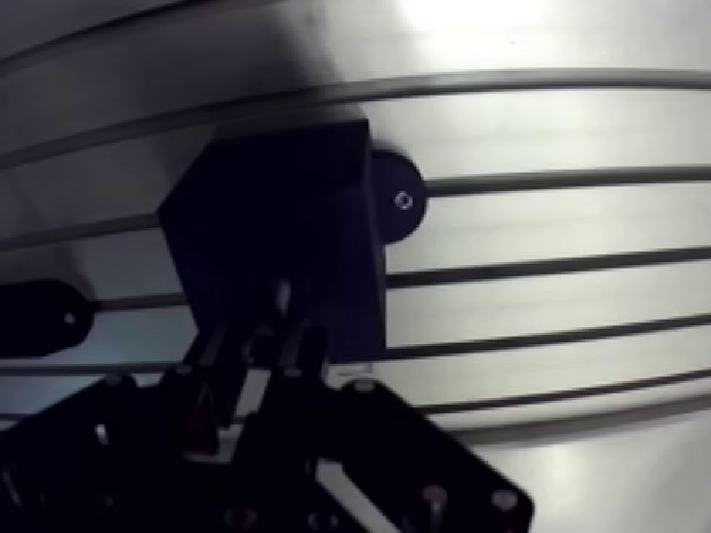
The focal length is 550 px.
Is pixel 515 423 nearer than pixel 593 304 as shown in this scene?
No

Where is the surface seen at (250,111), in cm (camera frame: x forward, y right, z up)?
(23.6, -4.7, 7.0)

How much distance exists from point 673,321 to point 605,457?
0.11 m

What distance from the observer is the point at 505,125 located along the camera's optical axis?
0.762 feet

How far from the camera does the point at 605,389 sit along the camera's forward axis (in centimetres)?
32.3

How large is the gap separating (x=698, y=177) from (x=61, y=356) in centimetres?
40.0

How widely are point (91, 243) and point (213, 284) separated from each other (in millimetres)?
121

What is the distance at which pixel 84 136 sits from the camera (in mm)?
247

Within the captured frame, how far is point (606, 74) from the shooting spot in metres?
0.22

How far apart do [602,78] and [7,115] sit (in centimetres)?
29.4

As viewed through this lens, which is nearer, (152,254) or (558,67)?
(558,67)

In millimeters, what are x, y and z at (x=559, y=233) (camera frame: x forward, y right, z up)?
(261, 103, 17)

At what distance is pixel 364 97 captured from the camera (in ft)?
0.76

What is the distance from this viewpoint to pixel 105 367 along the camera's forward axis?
32.9 cm

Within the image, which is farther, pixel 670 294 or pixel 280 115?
pixel 670 294

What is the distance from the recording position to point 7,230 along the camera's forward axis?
270 mm

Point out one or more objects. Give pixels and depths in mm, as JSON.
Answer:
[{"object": "bolt", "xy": [280, 301], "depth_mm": 189}]

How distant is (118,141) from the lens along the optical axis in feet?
0.80
